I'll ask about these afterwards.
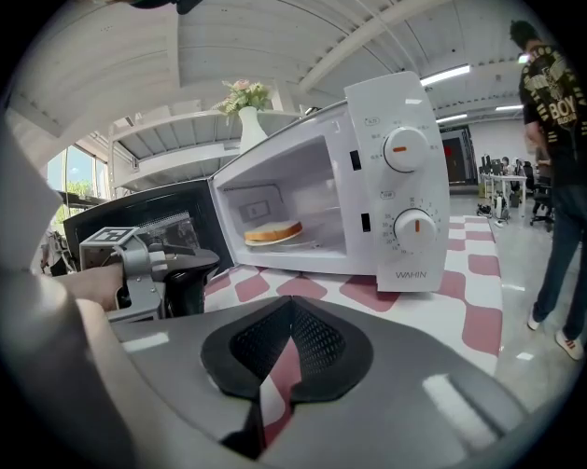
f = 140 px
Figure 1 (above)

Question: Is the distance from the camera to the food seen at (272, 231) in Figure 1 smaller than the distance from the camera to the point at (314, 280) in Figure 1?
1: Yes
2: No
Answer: 2

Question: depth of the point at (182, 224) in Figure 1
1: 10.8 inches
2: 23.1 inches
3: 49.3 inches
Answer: 1

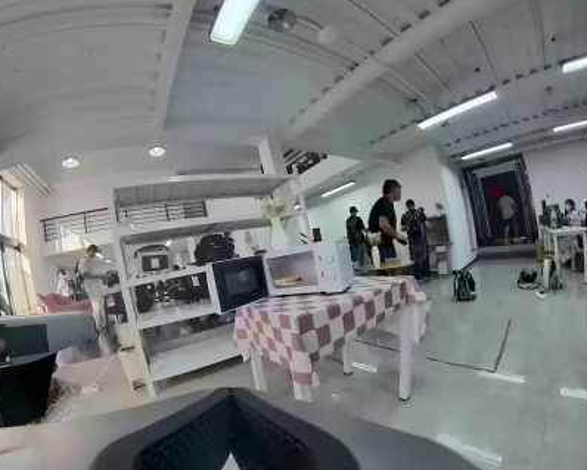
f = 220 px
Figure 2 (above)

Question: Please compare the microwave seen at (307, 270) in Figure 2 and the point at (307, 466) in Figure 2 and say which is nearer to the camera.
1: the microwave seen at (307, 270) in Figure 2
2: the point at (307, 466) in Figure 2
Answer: 2

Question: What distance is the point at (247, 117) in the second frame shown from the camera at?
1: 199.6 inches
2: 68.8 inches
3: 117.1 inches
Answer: 3

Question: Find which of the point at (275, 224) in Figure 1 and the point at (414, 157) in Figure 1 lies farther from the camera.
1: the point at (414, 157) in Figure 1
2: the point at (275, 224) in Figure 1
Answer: 2

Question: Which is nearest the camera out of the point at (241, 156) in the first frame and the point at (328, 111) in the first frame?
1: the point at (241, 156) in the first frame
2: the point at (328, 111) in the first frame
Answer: 2

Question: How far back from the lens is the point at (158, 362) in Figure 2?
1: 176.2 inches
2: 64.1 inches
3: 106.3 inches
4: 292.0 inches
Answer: 2

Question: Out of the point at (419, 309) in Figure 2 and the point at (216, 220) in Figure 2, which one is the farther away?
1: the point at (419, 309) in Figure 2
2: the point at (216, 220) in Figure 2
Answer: 2

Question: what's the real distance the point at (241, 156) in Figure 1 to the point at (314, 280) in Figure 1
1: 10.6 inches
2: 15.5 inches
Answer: 1

